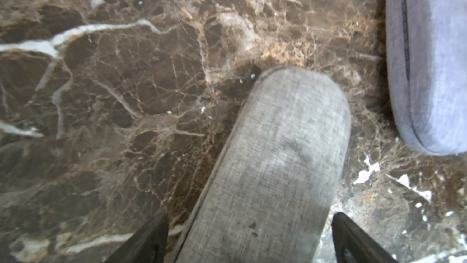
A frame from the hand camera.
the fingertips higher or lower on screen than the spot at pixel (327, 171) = lower
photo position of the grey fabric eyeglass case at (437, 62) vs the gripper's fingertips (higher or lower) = higher
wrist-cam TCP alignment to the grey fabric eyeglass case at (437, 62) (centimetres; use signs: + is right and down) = 11, -7
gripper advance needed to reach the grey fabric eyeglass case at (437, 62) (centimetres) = 5
